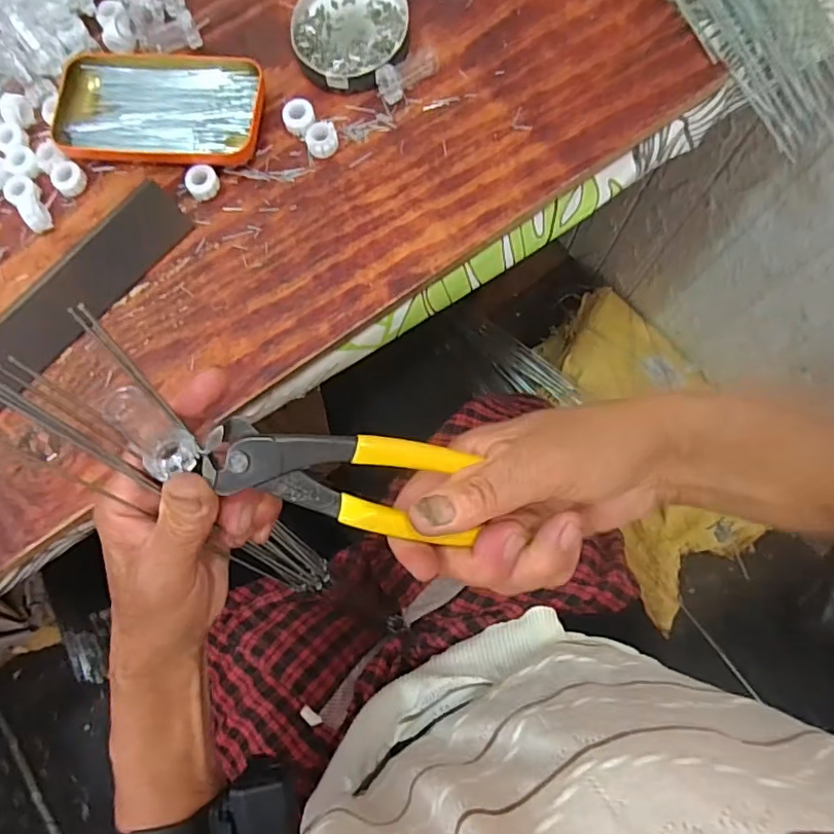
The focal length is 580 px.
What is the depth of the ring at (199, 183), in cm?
40.3
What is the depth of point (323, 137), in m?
0.392
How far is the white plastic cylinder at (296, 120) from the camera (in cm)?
40.2
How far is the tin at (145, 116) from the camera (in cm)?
41.1
